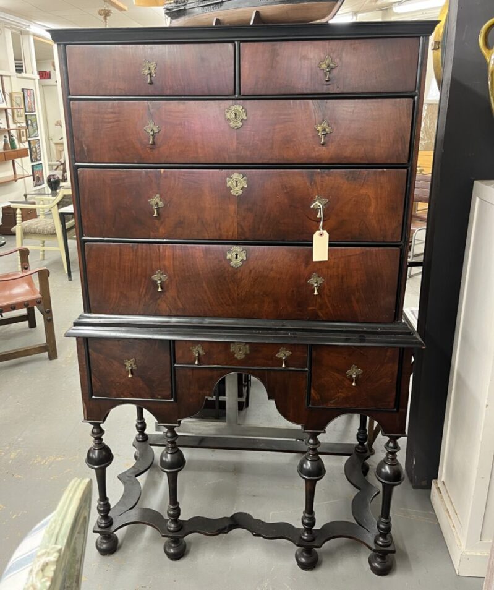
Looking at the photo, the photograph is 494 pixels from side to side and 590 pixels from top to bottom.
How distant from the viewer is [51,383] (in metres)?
2.96

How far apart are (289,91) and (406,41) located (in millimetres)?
315

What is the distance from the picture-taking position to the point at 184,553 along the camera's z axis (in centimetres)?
179

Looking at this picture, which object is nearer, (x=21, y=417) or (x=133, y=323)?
(x=133, y=323)

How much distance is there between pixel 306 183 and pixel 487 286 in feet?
2.12

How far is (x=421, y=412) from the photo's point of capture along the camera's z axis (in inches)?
78.0

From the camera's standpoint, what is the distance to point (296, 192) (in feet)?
4.80

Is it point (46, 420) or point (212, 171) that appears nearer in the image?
point (212, 171)

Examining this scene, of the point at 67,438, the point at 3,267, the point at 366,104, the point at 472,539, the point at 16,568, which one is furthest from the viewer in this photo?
the point at 3,267

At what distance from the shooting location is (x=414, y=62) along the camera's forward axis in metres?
1.34

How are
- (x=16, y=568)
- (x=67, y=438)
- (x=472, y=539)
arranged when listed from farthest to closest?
1. (x=67, y=438)
2. (x=472, y=539)
3. (x=16, y=568)

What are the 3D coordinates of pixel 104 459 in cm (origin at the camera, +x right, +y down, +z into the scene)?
(-48, 55, 173)

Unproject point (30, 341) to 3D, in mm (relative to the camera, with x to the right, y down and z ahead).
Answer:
(-1450, 313, 3490)

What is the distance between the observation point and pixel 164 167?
4.84 feet

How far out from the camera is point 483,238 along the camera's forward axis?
63.7 inches

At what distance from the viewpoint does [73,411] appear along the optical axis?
2.67m

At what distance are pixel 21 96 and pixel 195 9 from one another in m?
6.98

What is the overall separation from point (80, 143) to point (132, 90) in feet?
0.70

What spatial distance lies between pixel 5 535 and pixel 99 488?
422 millimetres

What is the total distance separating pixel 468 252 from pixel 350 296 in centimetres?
51

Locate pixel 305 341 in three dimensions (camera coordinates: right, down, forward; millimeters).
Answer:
(170, 134, 1521)

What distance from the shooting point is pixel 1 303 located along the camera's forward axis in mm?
2967

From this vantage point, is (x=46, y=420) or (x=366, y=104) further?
(x=46, y=420)
